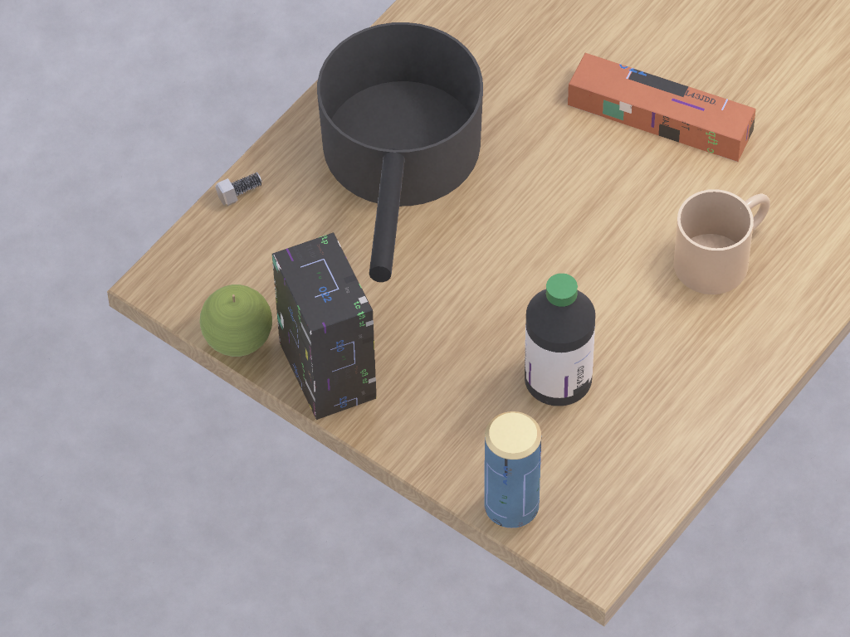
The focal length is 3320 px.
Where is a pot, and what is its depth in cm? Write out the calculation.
Location: (399, 121)
Opposite edges: (325, 158), (480, 142)
Apparent span = sqrt((480 - 325)^2 + (158 - 142)^2) = 156 px
Actual span: about 16.0 cm
Depth = focal length * actual span / apparent span = 3320 * 16.0 / 156 = 340.5 cm
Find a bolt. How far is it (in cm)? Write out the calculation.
Location: (236, 188)
Opposite edges: (218, 196), (260, 178)
Apparent span = sqrt((260 - 218)^2 + (196 - 178)^2) = 46 px
Actual span: about 4.9 cm
Depth = focal length * actual span / apparent span = 3320 * 4.9 / 46 = 353.7 cm
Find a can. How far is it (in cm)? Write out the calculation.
Location: (512, 469)
Opposite edges: (485, 469), (540, 470)
Apparent span = sqrt((540 - 485)^2 + (470 - 469)^2) = 55 px
Actual span: about 5.2 cm
Depth = focal length * actual span / apparent span = 3320 * 5.2 / 55 = 313.9 cm
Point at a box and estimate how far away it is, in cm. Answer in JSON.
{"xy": [324, 325], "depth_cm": 315.4}
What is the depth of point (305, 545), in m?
4.236
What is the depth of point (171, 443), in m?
4.326
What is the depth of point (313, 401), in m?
3.258
